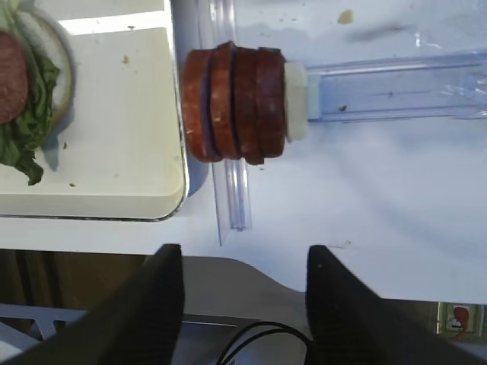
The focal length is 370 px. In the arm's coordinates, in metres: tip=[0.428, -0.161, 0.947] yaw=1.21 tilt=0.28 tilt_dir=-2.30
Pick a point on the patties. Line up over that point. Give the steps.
Patties: at (232, 103)
Going straight down, the gripper lands at: (295, 156)
Offset right in the picture ~ -0.027 m
Offset up in the picture ~ 0.039 m
Picture right, in the arm's axes = (cos(yaw), sin(yaw)) = (cos(1.21), sin(1.21)) = (0.353, 0.936)
Picture up, in the arm's axes = (-sin(yaw), cos(yaw)) = (-0.936, 0.353)
Move = offset right * picture right + offset up * picture up = -0.027 * (0.353, 0.936) + 0.039 * (-0.936, 0.353) = (-0.046, -0.012) m
New position = tip + move = (0.428, -0.161) + (-0.046, -0.012) = (0.382, -0.173) m
Distance to move = sqrt((-0.046)**2 + (-0.012)**2) = 0.048 m
Lined up before moving (within 0.02 m)? 0.048 >= 0.02, so no
